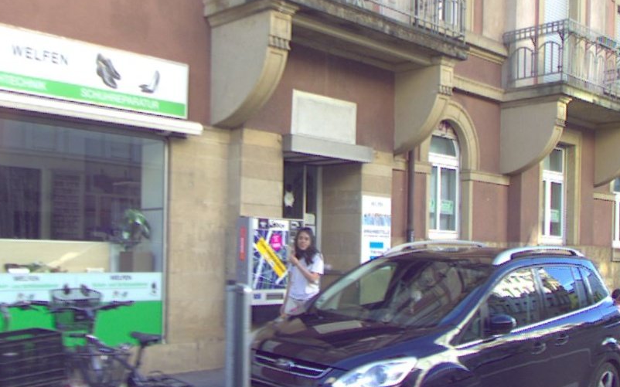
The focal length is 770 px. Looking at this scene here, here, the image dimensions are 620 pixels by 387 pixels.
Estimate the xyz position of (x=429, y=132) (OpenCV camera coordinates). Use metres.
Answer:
(1.72, -0.85, 11.78)

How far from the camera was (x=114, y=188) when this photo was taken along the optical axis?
13310 mm

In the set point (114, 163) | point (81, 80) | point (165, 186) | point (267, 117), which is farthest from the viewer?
point (114, 163)

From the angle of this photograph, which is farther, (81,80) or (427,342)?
(81,80)

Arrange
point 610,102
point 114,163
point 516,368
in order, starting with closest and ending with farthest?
point 516,368
point 114,163
point 610,102

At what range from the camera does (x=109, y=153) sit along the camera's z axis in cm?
1359

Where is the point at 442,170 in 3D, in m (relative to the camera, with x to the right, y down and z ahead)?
(2.17, -0.36, 13.41)

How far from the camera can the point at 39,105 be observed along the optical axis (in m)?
7.28

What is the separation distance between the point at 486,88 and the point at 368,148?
3927mm

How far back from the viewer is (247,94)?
892 centimetres

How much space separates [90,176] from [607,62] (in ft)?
36.2

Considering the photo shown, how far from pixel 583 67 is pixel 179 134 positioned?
1031 cm

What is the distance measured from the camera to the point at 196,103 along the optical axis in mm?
9103

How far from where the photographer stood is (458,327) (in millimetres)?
5846

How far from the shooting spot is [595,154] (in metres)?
16.7

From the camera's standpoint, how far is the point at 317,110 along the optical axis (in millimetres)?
10359

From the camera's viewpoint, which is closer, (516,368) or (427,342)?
(427,342)

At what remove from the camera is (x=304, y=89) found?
10187mm

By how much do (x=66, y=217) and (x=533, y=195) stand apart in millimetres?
8398

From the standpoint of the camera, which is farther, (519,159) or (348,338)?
(519,159)

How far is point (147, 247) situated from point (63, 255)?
991mm

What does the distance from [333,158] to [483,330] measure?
18.5ft

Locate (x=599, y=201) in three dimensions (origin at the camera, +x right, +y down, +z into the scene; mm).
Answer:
(6041, 191, 17369)
